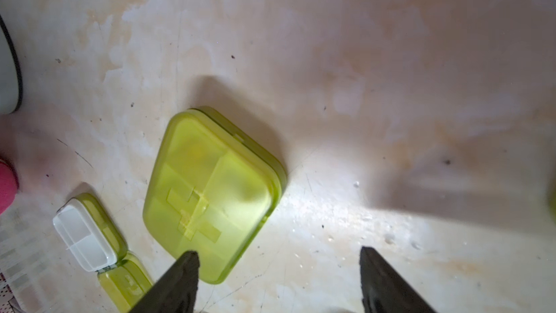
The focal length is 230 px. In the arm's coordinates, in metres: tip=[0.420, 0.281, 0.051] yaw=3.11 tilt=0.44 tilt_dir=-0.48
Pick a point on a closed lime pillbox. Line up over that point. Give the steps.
Closed lime pillbox: pixel (210, 190)
Where the gripper would land: (302, 217)
Offset right in the image ≈ -0.045 m
Offset up in the image ≈ 0.019 m
Image right, in the arm's axes = (cos(yaw), sin(yaw)) = (cos(3.11), sin(3.11)) = (-1.000, 0.032)
Image up, in the arm's axes = (-sin(yaw), cos(yaw)) = (-0.032, -1.000)
Move = offset right × image right + offset up × image up = -0.045 × (-1.000, 0.032) + 0.019 × (-0.032, -1.000) = (0.044, -0.020) m
New position = tip + move = (0.420, 0.281) + (0.044, -0.020) = (0.464, 0.261) m
Distance to move = √(0.044² + (-0.020)²) = 0.048 m
Already lined up (within 0.02 m)? 0.048 ≥ 0.02, so no
